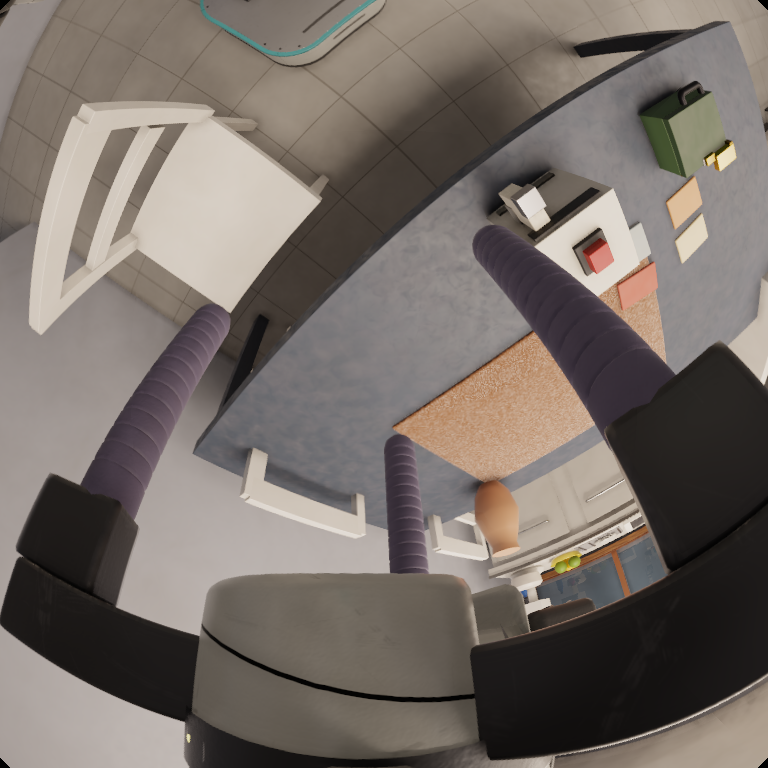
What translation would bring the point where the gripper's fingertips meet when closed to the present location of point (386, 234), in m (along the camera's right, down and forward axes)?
(0.013, -0.281, 0.460)

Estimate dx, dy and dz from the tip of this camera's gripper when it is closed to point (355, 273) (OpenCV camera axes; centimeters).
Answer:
(-4.8, -20.0, 47.3)

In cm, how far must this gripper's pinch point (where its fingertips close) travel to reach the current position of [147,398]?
9.1

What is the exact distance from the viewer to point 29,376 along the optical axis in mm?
698

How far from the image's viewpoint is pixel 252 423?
0.900 metres

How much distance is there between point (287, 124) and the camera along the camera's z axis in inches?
35.76

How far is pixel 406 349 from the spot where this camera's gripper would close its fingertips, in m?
0.621

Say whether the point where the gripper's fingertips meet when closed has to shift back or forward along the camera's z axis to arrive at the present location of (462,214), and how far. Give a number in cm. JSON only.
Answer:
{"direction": "forward", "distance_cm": 39.8}

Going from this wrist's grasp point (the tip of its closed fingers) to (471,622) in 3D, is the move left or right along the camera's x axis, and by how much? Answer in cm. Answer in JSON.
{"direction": "right", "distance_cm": 2.0}

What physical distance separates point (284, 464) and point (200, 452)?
0.310 metres

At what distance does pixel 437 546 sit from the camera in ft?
4.332

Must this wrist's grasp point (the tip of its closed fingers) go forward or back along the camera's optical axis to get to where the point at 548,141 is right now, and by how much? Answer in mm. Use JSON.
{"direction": "forward", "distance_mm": 287}

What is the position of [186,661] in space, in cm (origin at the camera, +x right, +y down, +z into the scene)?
(-3.3, 4.6, 3.2)

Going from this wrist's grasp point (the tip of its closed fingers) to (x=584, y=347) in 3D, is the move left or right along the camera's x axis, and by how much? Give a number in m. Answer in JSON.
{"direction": "right", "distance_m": 0.043}

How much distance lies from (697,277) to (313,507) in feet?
4.800

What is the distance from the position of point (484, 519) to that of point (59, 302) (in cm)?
145.8

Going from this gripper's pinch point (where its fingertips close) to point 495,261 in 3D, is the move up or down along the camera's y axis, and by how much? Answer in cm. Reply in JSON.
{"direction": "up", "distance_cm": 1.7}

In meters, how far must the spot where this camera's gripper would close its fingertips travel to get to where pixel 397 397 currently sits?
0.728

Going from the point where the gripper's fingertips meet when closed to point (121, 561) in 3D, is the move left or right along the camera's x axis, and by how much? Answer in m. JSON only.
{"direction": "left", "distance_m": 0.053}

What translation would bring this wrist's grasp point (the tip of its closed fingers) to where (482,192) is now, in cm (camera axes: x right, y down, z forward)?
(19.0, -33.6, 36.7)
